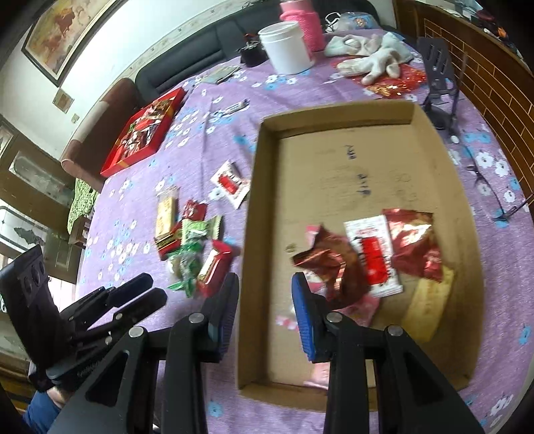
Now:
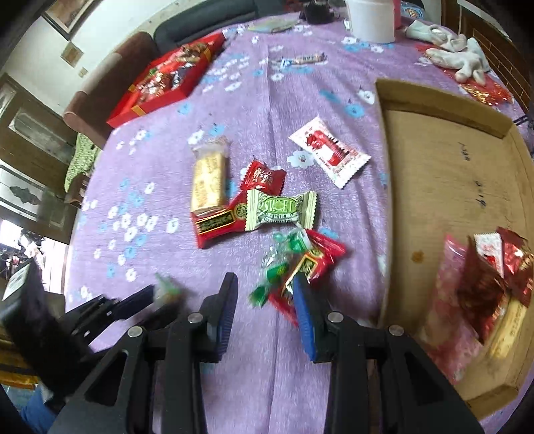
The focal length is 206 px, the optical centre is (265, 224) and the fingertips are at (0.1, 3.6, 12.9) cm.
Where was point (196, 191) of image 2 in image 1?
[158, 224]
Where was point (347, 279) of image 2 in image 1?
[238, 269]
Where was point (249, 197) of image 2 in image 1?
[183, 224]
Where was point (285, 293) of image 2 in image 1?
[201, 281]
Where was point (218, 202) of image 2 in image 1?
[169, 229]
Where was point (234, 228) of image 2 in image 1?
[175, 245]
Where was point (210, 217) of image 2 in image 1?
[162, 239]
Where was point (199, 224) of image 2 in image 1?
[157, 244]
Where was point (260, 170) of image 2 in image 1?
[190, 205]
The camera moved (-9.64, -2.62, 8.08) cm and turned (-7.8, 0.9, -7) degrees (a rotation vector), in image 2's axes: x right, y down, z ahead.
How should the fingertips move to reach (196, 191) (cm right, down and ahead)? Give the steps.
Match in image 1: (158, 224)
Lens distortion: too large to triangulate
Depth by eye ~ 20.0 cm
Right of the camera ~ -7.1 cm
Down from the camera ~ -3.4 cm
From the fingertips = (right, down, depth) - fingertips = (-7.1, -3.4, 20.0) - (0.1, 3.6, 12.9) = (-7.2, -7.0, 7.1) cm
Is that point where the fingertips would close? no
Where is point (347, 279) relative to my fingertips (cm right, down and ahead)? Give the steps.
Match in image 1: (238, 269)
Lens distortion: too large to triangulate
Depth by eye ~ 14.0 cm
Right of the camera ~ 6.1 cm
Down from the camera ~ 4.1 cm
From the fingertips = (right, down, depth) - fingertips = (6.1, 4.1, 14.0) - (0.1, 3.6, 12.9) = (6.0, 0.5, 1.1) cm
Is that point where the fingertips would close? no
